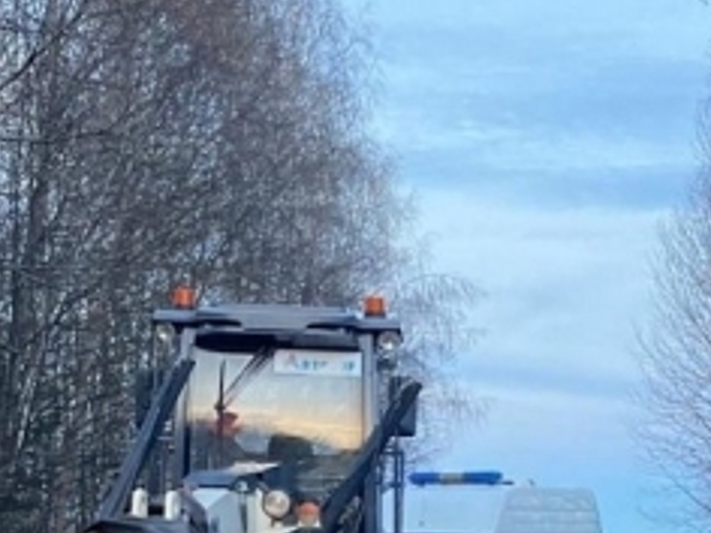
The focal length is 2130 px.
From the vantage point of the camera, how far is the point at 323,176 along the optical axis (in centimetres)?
3486

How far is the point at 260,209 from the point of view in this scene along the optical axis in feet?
92.2

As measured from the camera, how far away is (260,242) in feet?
96.4

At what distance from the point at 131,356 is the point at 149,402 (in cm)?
1054

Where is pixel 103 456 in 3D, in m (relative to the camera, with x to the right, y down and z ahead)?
(-2.58, 1.96, 21.85)

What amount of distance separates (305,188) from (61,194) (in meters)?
12.4

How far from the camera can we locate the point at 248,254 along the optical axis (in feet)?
94.3

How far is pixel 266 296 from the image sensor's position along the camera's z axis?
30.2 m

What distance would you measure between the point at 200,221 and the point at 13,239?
3.36 m

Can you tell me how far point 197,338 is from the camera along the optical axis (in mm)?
14095

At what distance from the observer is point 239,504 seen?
41.3ft

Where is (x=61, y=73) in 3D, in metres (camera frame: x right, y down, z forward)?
(-2.75, -1.82, 19.90)

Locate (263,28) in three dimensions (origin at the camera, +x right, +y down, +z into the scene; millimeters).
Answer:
(-1332, -3454, 31044)

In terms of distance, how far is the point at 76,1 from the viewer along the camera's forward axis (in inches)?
748

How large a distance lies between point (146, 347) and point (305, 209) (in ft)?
31.3

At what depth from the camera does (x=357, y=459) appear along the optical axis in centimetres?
1390

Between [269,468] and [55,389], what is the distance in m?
9.36
